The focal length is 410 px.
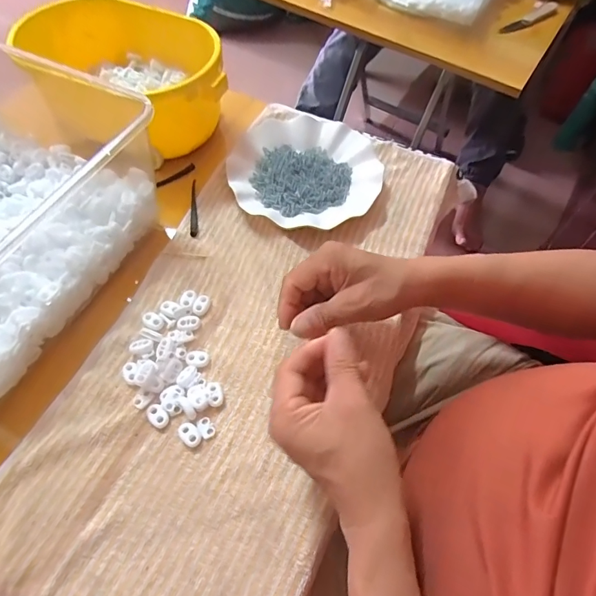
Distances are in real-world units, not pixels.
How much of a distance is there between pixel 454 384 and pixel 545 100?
1.311 metres

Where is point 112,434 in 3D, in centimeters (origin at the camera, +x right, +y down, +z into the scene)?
(-16.0, 11.8, 35.4)

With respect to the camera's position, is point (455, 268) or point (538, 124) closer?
point (455, 268)

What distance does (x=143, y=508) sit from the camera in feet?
1.069

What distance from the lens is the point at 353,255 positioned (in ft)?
1.114

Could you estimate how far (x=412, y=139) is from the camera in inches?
56.19

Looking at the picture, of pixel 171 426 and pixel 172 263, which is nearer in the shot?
pixel 171 426

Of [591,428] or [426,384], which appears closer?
[591,428]

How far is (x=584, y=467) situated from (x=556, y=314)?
190mm

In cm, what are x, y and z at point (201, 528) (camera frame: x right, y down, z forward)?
(-7.6, 18.3, 32.0)

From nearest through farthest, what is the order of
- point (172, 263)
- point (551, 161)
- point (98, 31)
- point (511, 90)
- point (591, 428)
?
point (591, 428)
point (172, 263)
point (98, 31)
point (511, 90)
point (551, 161)

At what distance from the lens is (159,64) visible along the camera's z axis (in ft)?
1.813

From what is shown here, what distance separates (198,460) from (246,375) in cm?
8.5

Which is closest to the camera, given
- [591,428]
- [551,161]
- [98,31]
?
[591,428]

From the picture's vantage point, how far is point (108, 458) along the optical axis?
344 millimetres

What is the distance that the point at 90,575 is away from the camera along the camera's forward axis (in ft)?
0.991

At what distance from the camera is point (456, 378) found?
0.448 meters

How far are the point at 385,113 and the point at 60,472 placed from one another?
4.481 ft

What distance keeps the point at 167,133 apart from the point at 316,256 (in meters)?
0.274

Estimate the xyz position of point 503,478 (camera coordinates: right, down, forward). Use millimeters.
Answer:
(133, 117, 259)

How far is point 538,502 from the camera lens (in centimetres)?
23.6

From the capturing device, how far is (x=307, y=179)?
507mm

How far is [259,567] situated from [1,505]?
20.9 cm
